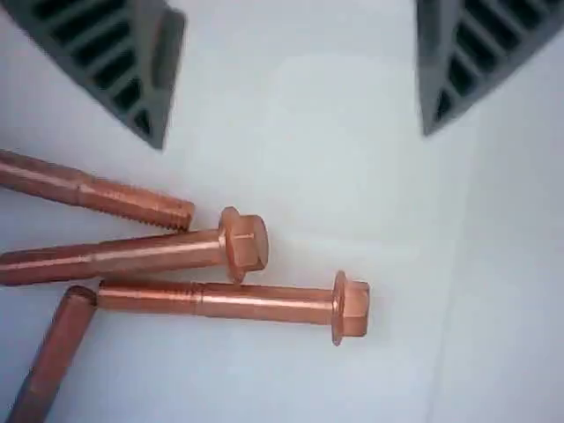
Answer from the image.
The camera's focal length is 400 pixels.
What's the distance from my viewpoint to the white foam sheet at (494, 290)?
23 cm
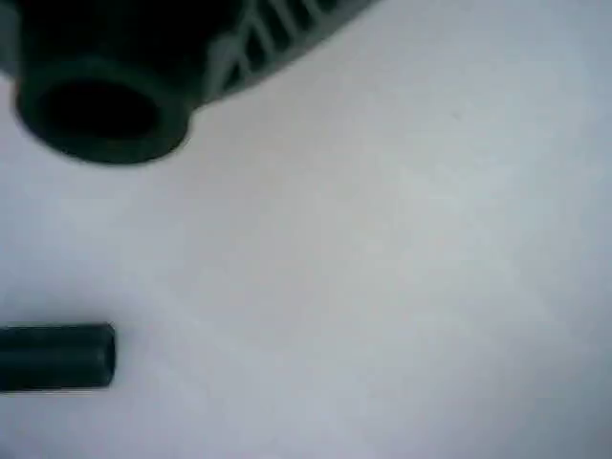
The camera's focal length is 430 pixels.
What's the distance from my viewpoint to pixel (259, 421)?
19 cm
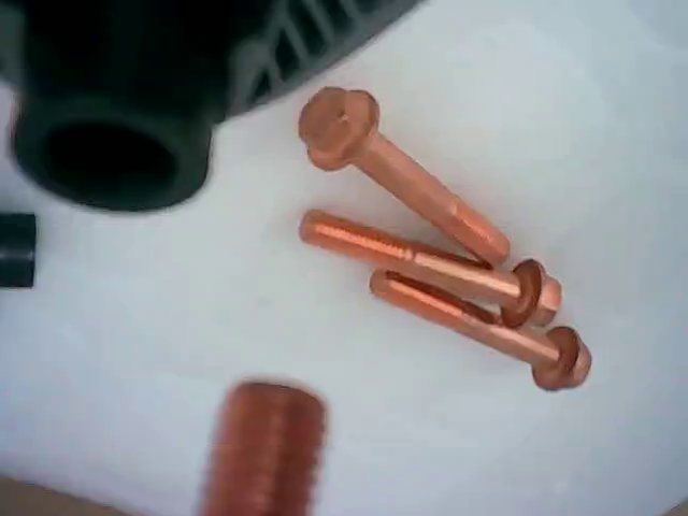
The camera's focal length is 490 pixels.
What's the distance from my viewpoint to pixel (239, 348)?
13 cm
